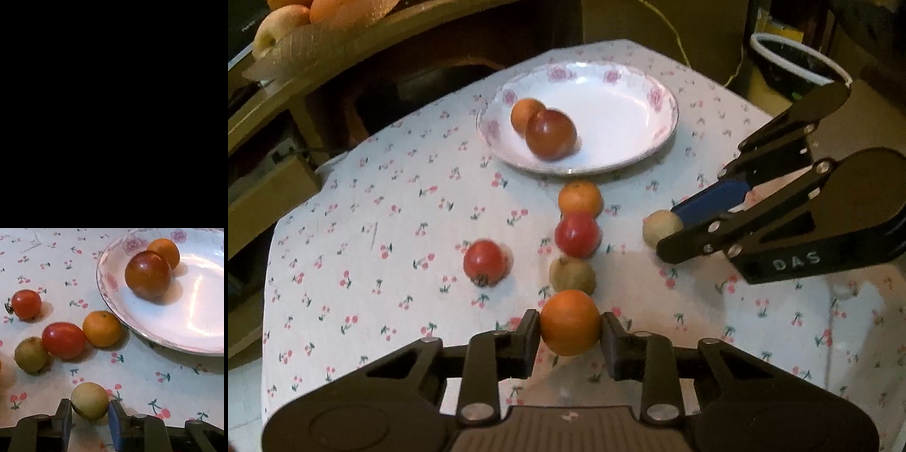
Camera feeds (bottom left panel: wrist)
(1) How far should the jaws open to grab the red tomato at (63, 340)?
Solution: 36 millimetres
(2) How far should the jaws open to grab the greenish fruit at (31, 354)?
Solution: 26 millimetres
